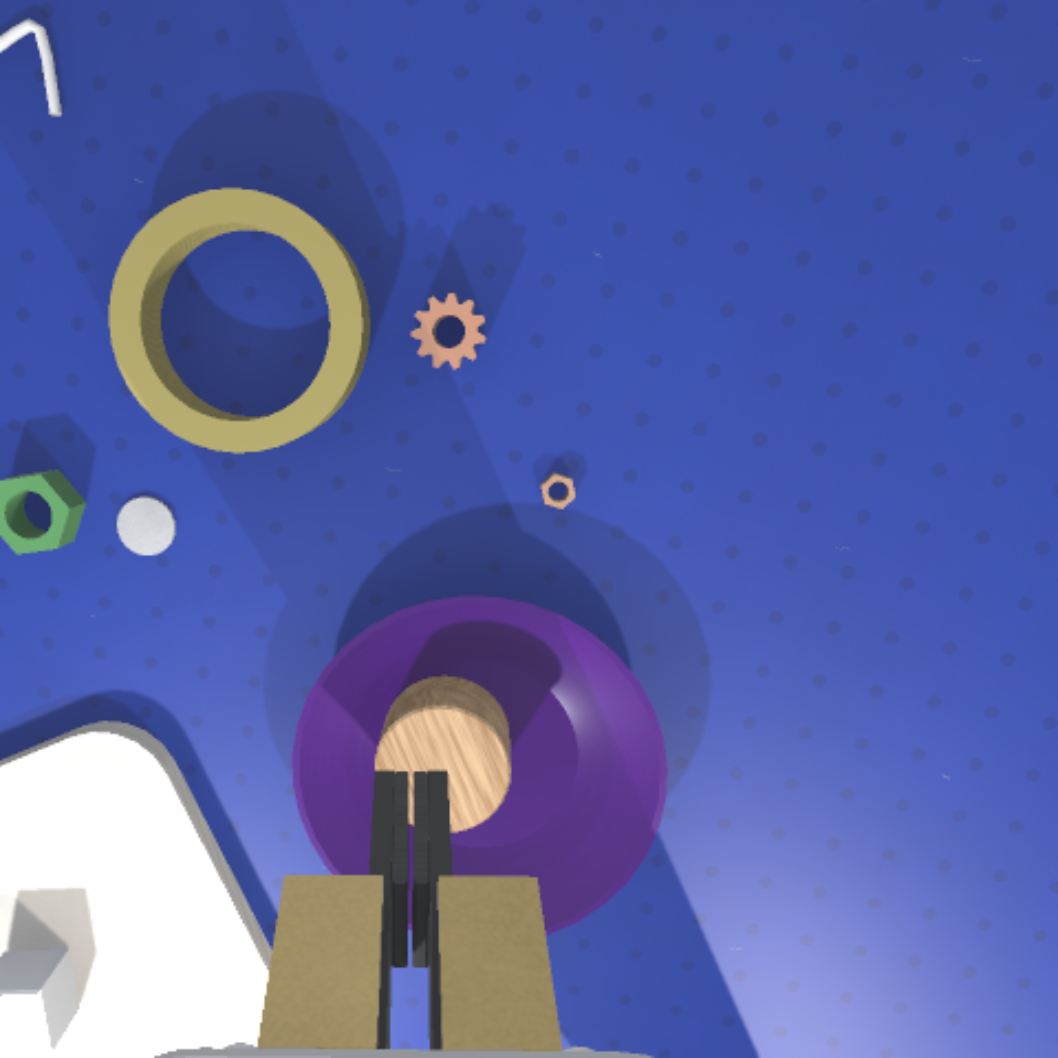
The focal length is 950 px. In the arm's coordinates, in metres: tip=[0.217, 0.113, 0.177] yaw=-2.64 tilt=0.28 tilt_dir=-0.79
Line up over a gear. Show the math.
Gear: at (430, 322)
Where the gripper would land: (461, 522)
Offset right in the picture ≈ -0.012 m
Offset up in the picture ≈ 0.082 m
Picture right, in the arm's axes = (cos(yaw), sin(yaw)) = (cos(-2.64), sin(-2.64)) = (-0.877, -0.481)
Picture up, in the arm's axes = (-sin(yaw), cos(yaw)) = (0.481, -0.877)
Move = offset right * picture right + offset up * picture up = -0.012 * (-0.877, -0.481) + 0.082 * (0.481, -0.877) = (0.050, -0.066) m
New position = tip + move = (0.217, 0.113) + (0.050, -0.066) = (0.267, 0.047) m
Length of the move = sqrt(0.050^2 + (-0.066)^2) = 0.083 m
Lined up before the move (within 0.02 m)? 0.083 >= 0.02, so no
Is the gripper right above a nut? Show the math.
Nut: at (558, 479)
Where the gripper would land: (461, 522)
Offset right in the picture ≈ 0.040 m
Offset up in the picture ≈ 0.020 m
Picture right, in the arm's axes = (cos(yaw), sin(yaw)) = (cos(-2.64), sin(-2.64)) = (-0.877, -0.481)
Picture up, in the arm's axes = (-sin(yaw), cos(yaw)) = (0.481, -0.877)
Move = offset right * picture right + offset up * picture up = 0.040 * (-0.877, -0.481) + 0.020 * (0.481, -0.877) = (-0.025, -0.037) m
New position = tip + move = (0.217, 0.113) + (-0.025, -0.037) = (0.192, 0.076) m
Length of the move = sqrt((-0.025)^2 + (-0.037)^2) = 0.045 m
Lined up (within 0.02 m)? 0.045 >= 0.02, so no
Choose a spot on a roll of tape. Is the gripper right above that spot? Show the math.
Roll of tape: at (148, 294)
Where the gripper would land: (461, 522)
Offset right in the picture ≈ -0.126 m
Offset up in the picture ≈ 0.093 m
Picture right, in the arm's axes = (cos(yaw), sin(yaw)) = (cos(-2.64), sin(-2.64)) = (-0.877, -0.481)
Picture up, in the arm's axes = (-sin(yaw), cos(yaw)) = (0.481, -0.877)
Move = offset right * picture right + offset up * picture up = -0.126 * (-0.877, -0.481) + 0.093 * (0.481, -0.877) = (0.155, -0.021) m
New position = tip + move = (0.217, 0.113) + (0.155, -0.021) = (0.372, 0.092) m
Length of the move = sqrt(0.155^2 + (-0.021)^2) = 0.156 m
Lined up (within 0.02 m)? 0.156 >= 0.02, so no
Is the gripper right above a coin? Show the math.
Coin: at (146, 525)
Where the gripper would land: (461, 522)
Offset right in the picture ≈ -0.137 m
Offset up in the picture ≈ -0.005 m
Picture right, in the arm's axes = (cos(yaw), sin(yaw)) = (cos(-2.64), sin(-2.64)) = (-0.877, -0.481)
Picture up, in the arm's axes = (-sin(yaw), cos(yaw)) = (0.481, -0.877)
Move = offset right * picture right + offset up * picture up = -0.137 * (-0.877, -0.481) + (-0.005) * (0.481, -0.877) = (0.118, 0.070) m
New position = tip + move = (0.217, 0.113) + (0.118, 0.070) = (0.335, 0.183) m
Length of the move = sqrt(0.118^2 + 0.070^2) = 0.137 m
Lined up (within 0.02 m)? 0.137 >= 0.02, so no
